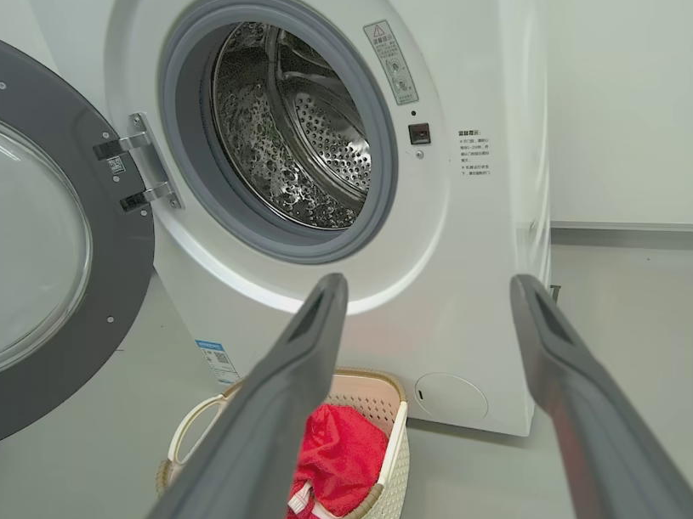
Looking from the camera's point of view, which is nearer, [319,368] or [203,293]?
[319,368]

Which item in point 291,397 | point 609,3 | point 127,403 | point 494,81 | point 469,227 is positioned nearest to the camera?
point 291,397

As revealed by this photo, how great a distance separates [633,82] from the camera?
0.740 meters

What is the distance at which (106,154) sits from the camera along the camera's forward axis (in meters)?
0.557

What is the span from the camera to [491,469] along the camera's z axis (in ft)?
1.848

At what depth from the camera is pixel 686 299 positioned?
29.06 inches

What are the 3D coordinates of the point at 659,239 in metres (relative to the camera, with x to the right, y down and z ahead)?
(0.779, -0.047, 0.929)

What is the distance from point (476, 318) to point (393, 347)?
0.447 ft

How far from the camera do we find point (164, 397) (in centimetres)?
87.9

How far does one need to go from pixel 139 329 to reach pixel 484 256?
97.0cm

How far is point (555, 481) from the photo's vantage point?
20.54 inches

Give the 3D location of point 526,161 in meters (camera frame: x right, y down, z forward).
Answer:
(0.211, -0.115, 0.460)

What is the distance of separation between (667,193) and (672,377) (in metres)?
0.441

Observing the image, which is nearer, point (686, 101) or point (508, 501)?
point (508, 501)

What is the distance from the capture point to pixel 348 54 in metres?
0.409

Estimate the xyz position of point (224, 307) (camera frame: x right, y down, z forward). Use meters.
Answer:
(-0.187, 0.075, 0.691)

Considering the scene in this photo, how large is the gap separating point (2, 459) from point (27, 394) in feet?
1.608

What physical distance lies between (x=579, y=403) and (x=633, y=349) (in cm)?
78.2

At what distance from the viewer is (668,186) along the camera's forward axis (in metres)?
0.808

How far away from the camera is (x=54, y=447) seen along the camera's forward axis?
2.775ft

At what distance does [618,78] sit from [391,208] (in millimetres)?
637

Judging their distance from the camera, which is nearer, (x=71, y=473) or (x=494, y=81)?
(x=494, y=81)

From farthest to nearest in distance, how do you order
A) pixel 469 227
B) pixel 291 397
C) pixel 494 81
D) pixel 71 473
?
1. pixel 71 473
2. pixel 469 227
3. pixel 494 81
4. pixel 291 397
